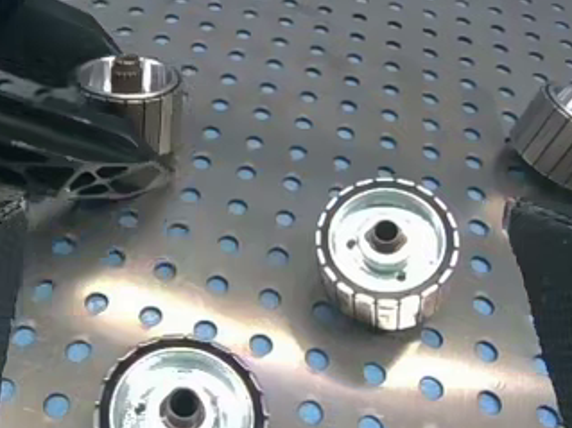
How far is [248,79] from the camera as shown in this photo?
0.892 feet

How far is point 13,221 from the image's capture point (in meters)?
0.093

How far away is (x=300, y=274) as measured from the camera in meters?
0.218

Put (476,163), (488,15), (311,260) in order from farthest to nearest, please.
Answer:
1. (488,15)
2. (476,163)
3. (311,260)

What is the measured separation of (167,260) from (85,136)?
47 millimetres

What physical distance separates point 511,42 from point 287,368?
199mm

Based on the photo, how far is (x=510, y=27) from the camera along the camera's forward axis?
0.330 metres

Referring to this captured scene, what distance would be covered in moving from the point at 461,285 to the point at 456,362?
0.028 metres

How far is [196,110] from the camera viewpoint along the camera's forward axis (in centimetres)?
25.5

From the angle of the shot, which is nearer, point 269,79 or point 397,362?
point 397,362

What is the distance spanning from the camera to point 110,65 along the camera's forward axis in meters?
0.205

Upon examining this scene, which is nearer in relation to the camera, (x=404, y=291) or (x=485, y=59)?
(x=404, y=291)

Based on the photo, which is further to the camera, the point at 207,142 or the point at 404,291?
the point at 207,142

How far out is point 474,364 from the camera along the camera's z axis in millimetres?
212

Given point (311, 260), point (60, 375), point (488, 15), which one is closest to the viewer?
point (60, 375)

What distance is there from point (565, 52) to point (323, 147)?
138mm

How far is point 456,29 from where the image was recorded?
321 millimetres

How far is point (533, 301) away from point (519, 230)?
0.010 m

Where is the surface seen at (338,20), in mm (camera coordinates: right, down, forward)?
(23, -85, 309)

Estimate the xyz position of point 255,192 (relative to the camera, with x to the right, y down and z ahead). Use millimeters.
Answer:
(-10, -7, 235)

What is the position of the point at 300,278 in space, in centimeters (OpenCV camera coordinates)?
(0.4, 1.9, 21.7)

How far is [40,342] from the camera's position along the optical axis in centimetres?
18.5

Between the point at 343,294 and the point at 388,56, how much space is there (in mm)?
136
